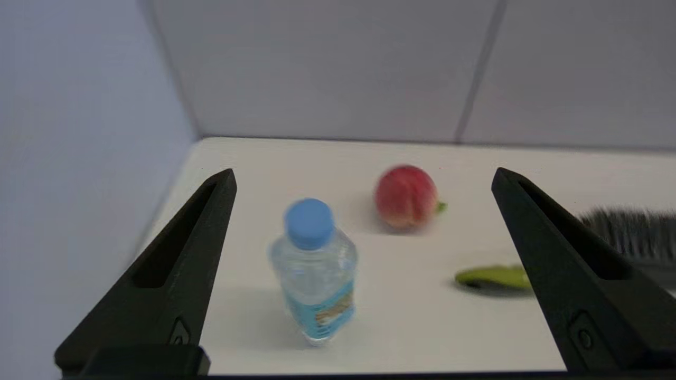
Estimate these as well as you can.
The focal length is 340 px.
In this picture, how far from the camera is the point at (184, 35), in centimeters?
Estimated at 42 centimeters.
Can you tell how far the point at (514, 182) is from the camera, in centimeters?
It's 11 centimeters away.
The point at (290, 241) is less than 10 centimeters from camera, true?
no
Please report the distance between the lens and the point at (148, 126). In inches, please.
Roughly 16 inches from the viewpoint.
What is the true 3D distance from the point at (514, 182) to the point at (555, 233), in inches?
~1 inch
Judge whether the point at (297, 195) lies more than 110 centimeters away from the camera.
no
